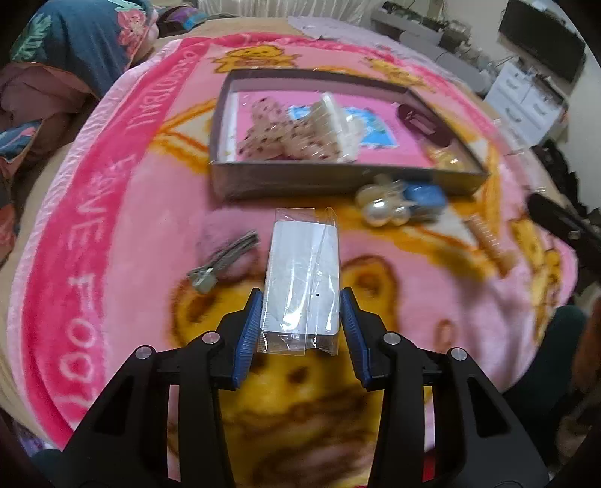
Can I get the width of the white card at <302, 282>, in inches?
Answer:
1.5 in
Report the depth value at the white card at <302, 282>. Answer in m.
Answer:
0.118 m
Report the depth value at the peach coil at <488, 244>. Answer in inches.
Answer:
7.0 in
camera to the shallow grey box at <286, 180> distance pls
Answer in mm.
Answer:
168 mm
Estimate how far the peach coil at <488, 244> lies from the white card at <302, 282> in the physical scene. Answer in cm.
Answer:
20.2 cm
